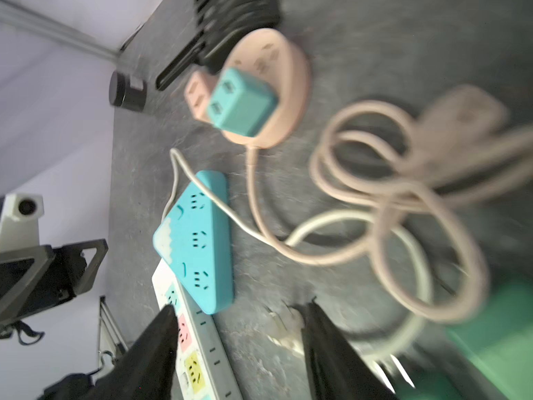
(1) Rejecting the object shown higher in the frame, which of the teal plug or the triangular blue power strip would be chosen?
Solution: the triangular blue power strip
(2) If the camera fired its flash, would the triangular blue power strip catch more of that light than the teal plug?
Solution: no
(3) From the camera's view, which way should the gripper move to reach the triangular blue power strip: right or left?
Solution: left
